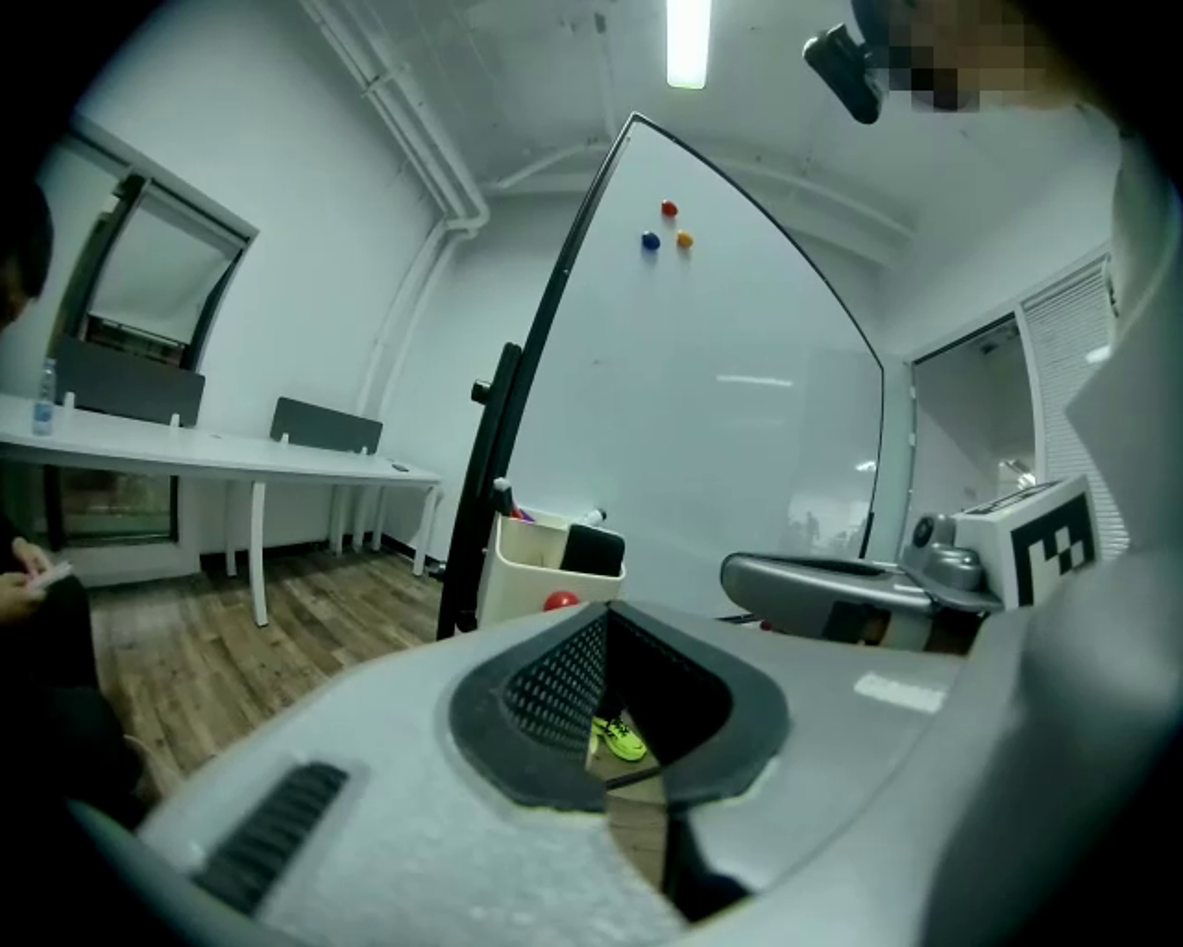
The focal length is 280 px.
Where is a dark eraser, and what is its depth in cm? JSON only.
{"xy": [594, 552], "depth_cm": 24.7}
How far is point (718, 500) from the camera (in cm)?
41.2
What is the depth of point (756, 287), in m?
0.423
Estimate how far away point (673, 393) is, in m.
0.363
